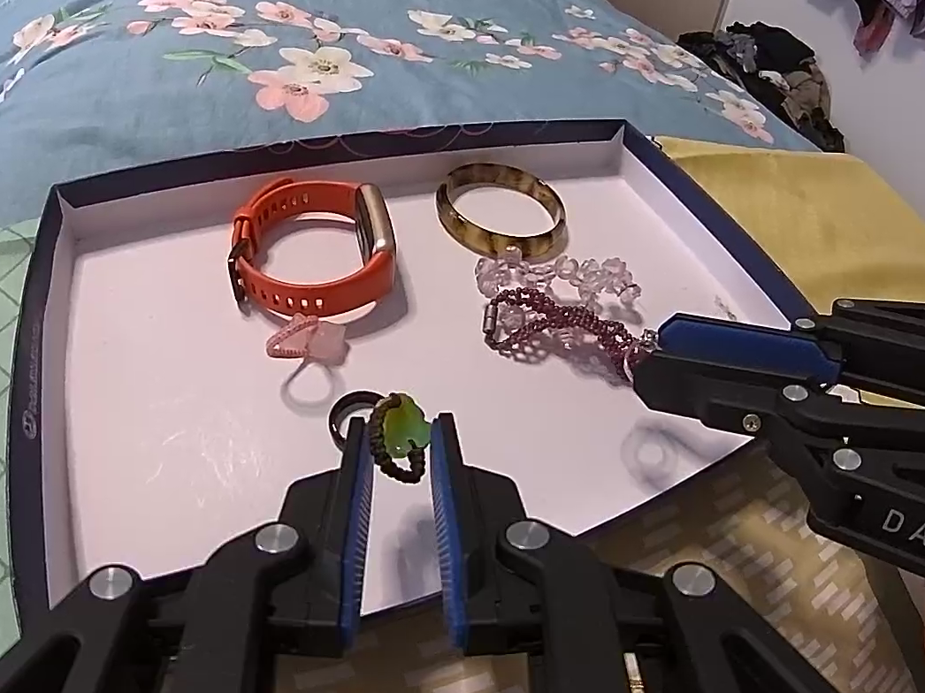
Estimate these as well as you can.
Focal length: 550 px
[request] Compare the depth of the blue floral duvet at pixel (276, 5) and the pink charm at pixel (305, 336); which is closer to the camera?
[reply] The pink charm.
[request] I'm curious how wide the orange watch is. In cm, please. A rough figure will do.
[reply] 6 cm.
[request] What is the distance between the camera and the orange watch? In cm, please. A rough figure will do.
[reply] 23 cm.
